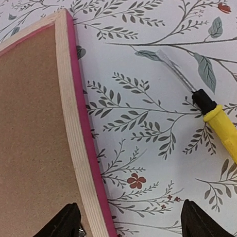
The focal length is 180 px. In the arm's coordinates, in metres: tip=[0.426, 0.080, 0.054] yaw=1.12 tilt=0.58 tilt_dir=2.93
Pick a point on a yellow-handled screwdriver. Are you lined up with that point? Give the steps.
Yellow-handled screwdriver: pixel (230, 145)
Where the gripper would land: (138, 191)
Gap right in the picture ≈ 0.073 m
Gap up in the picture ≈ 0.037 m
Picture right, in the arm's axes = (cos(yaw), sin(yaw)) = (cos(1.12), sin(1.12)) = (0.436, 0.900)
Picture up, in the arm's axes = (-sin(yaw), cos(yaw)) = (-0.900, 0.436)
Move = gap right × picture right + gap up × picture up = 0.073 × (0.436, 0.900) + 0.037 × (-0.900, 0.436) = (-0.001, 0.082) m
New position = tip + move = (0.426, 0.080) + (-0.001, 0.082) = (0.425, 0.162) m
Length of the move = √((-0.001)² + 0.082²) = 0.082 m
Lined up (within 0.02 m)? 0.082 ≥ 0.02, so no
